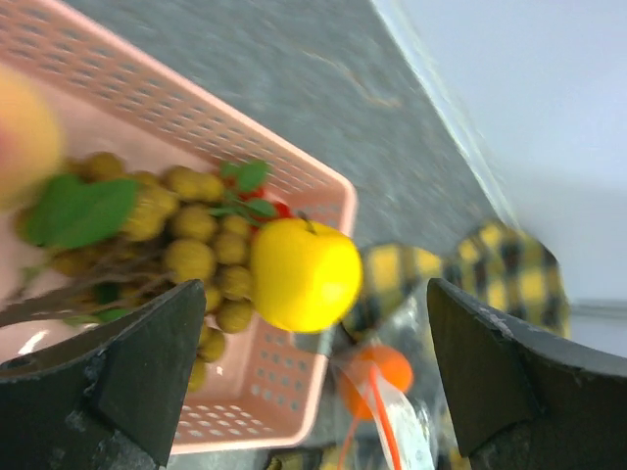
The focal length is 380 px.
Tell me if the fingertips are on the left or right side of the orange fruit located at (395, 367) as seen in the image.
Left
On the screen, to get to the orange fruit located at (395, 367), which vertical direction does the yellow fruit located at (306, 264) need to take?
Down
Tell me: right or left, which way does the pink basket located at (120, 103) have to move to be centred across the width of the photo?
Right
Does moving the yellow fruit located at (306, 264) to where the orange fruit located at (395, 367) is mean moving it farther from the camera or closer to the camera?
Farther
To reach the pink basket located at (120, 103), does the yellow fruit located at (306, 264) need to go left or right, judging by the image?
Left
